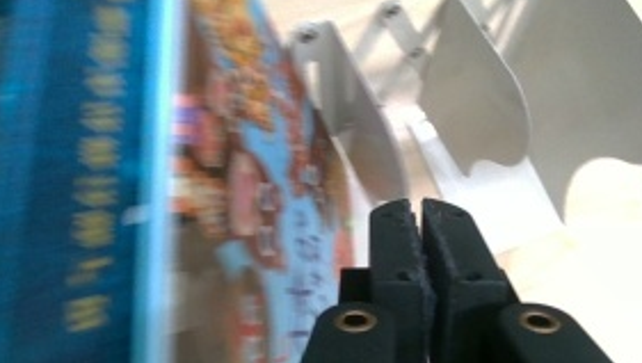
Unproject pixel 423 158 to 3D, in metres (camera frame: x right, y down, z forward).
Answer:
(0.086, -0.019, 0.409)

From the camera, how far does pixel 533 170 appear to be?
15.78 inches

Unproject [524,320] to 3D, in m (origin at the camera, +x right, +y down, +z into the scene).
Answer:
(0.030, 0.020, 0.069)

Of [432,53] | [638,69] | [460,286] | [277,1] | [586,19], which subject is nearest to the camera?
[460,286]

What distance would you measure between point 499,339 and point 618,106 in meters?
0.274

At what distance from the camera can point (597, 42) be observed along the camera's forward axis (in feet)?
0.924

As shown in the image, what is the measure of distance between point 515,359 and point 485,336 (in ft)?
0.038

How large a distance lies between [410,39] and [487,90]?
6.2 centimetres

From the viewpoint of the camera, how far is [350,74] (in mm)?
282

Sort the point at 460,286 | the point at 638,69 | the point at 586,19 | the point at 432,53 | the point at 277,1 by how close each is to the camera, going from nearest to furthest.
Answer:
1. the point at 460,286
2. the point at 638,69
3. the point at 586,19
4. the point at 432,53
5. the point at 277,1

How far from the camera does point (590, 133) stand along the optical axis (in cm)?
31.6

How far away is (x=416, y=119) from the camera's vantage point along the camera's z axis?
42.2 centimetres

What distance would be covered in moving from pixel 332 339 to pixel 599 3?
285 millimetres

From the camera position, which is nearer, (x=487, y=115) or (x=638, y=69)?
(x=638, y=69)

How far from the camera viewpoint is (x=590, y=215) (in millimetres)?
386

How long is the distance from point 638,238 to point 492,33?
0.207m

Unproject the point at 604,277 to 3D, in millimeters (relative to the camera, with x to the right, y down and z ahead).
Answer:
(224, 76, 367)

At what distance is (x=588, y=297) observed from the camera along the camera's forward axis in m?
0.362

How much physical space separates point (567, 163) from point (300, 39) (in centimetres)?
21.7

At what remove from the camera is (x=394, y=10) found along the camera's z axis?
0.283 metres

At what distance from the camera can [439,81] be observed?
13.70 inches

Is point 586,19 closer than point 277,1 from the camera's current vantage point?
Yes

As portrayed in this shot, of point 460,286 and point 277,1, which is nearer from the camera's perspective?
point 460,286
